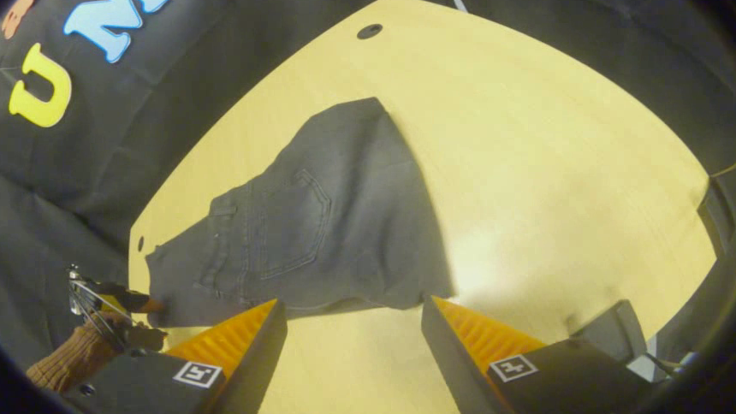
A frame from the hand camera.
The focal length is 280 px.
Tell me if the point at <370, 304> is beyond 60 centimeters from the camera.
No

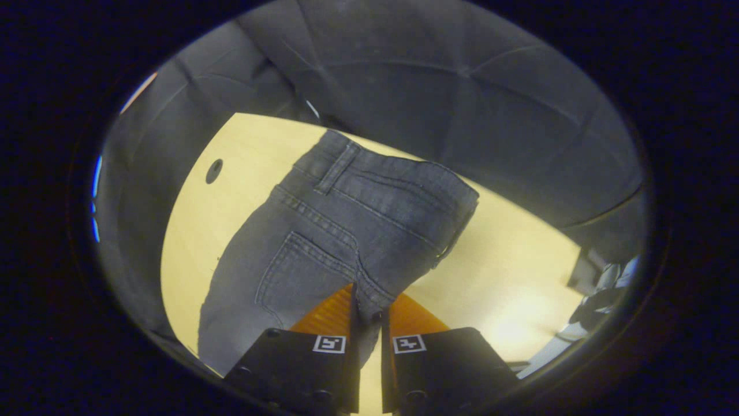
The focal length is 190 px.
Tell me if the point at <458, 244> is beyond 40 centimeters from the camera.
No

